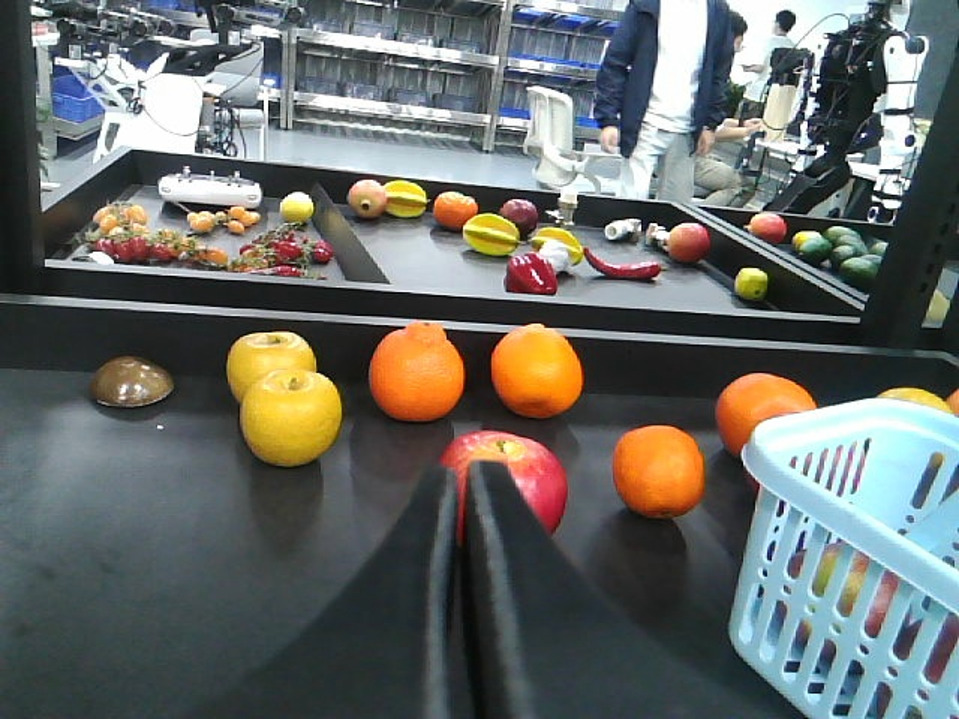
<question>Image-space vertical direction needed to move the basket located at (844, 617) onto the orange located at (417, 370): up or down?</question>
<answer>Up</answer>
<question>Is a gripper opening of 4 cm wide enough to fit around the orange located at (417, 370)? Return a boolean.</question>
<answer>False</answer>
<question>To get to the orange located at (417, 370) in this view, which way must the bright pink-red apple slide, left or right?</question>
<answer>Left</answer>
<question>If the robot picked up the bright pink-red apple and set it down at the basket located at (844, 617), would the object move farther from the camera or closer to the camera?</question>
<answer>Closer</answer>
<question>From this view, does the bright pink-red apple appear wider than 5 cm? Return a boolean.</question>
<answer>True</answer>
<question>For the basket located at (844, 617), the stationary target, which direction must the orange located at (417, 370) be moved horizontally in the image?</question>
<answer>Right</answer>
